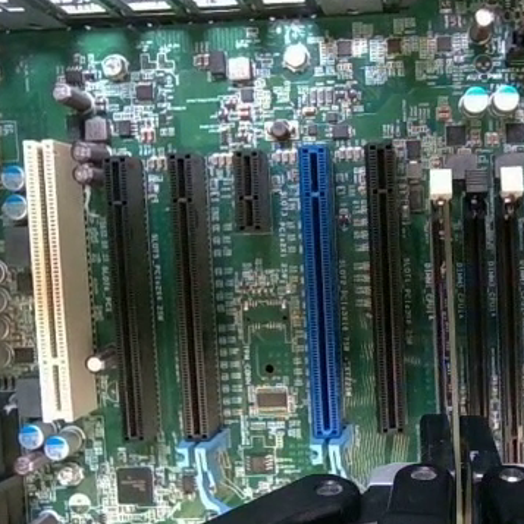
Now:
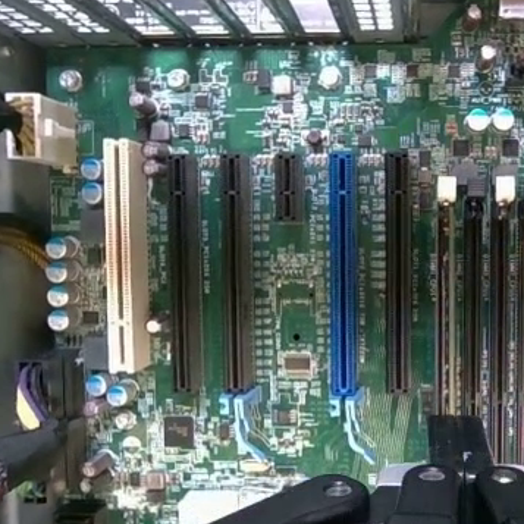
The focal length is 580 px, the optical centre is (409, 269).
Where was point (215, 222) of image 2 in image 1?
[165, 235]
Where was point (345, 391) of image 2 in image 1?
[329, 432]
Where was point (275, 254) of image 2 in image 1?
[239, 271]
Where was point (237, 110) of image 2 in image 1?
[187, 102]
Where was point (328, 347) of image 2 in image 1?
[306, 379]
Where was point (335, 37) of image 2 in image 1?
[300, 9]
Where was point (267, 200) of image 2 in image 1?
[227, 207]
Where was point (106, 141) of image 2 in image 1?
[26, 143]
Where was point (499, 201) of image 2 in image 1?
[505, 197]
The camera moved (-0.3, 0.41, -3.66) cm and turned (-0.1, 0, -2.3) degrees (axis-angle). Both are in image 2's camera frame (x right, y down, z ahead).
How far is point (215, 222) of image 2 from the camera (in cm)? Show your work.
Match in image 1: (165, 235)
Lens distortion: small
With the camera's turn undone = (165, 235) rotated by (0.1, 0, 2.3) degrees = (167, 224)
Parallax in x = 167 - 215 = -48 px
Pixels from centre = 167 - 409 = -242 px
Depth = (focal length · move right - pixels from centre · move ahead) / parallax = (580 · (-0.3) - (-242) · (-3.66)) / (-48) = (-174 - 885.72) / (-48) = -1059.72 / (-48) = 22.1 cm
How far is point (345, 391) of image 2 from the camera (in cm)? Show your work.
Match in image 1: (329, 432)
Lens distortion: small
With the camera's turn undone = (329, 432) rotated by (0.1, 0, 2.3) degrees = (323, 428)
Parallax in y = 428 - 391 = 37 px
Pixels from centre = 428 - 269 = 159 px
Depth = (focal length · move down - pixels from centre · move ahead) / parallax = (580 · 0.41 - 159 · (-3.66)) / 37 = (237.8 - (-581.94)) / 37 = 819.74 / 37 = 22.2 cm
